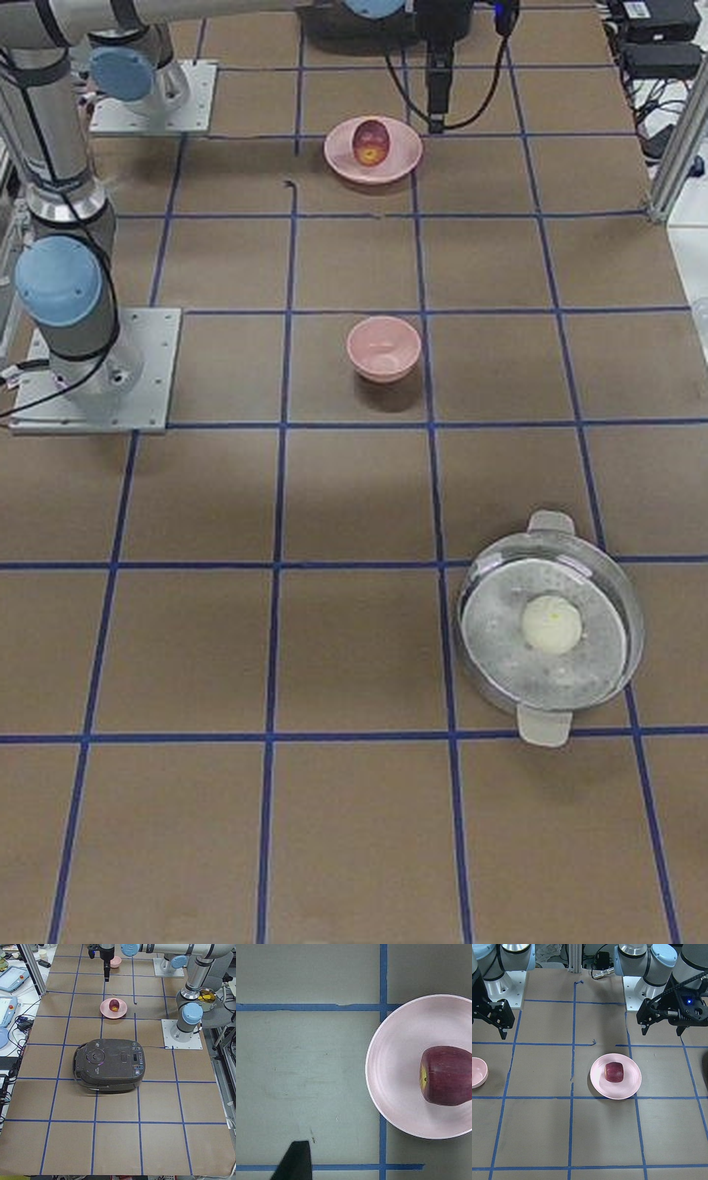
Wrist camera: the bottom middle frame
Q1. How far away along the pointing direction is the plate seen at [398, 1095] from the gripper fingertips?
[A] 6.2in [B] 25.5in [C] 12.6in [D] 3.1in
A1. [C] 12.6in

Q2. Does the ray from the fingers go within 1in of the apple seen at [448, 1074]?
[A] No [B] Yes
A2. [A] No

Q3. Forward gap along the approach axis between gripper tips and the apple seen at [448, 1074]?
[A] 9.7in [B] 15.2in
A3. [A] 9.7in

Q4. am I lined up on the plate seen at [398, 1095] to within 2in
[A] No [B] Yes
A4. [A] No

